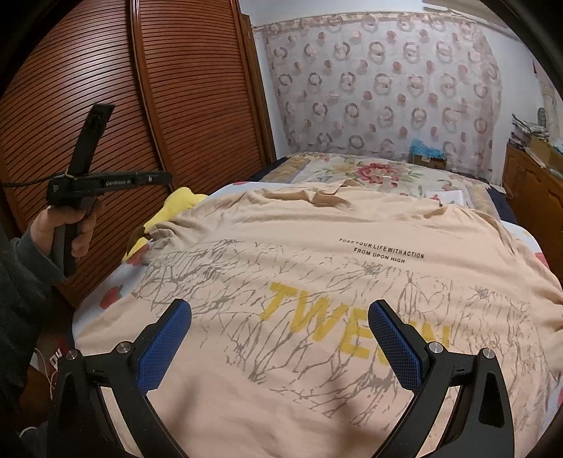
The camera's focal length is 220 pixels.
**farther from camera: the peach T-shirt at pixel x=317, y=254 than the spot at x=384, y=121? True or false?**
False

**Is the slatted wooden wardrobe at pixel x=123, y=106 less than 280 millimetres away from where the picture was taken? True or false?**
False

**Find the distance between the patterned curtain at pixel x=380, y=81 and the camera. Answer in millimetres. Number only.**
1363

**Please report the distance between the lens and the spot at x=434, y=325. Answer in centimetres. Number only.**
16.2

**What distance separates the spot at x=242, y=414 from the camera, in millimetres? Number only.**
134

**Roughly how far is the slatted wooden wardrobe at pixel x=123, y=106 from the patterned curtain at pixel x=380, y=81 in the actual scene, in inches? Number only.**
73.9

